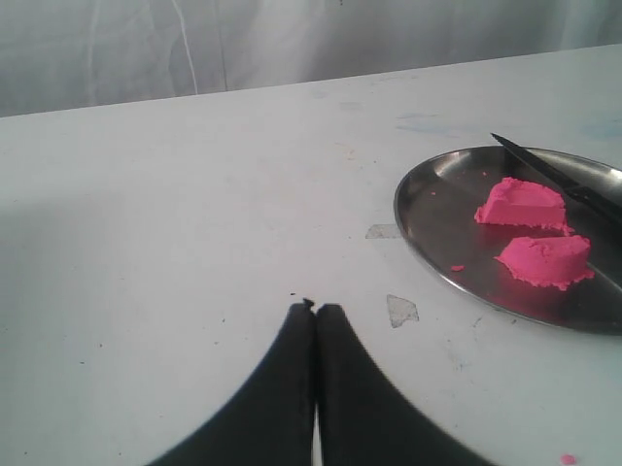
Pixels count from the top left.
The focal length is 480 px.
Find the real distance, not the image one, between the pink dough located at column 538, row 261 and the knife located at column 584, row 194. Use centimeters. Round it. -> roughly 13 centimeters
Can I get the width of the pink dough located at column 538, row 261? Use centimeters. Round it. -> Approximately 4 centimeters.
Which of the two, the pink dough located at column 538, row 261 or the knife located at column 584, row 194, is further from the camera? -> The knife is further away.
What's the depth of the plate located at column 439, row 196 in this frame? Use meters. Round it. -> I'd say 0.46 meters.
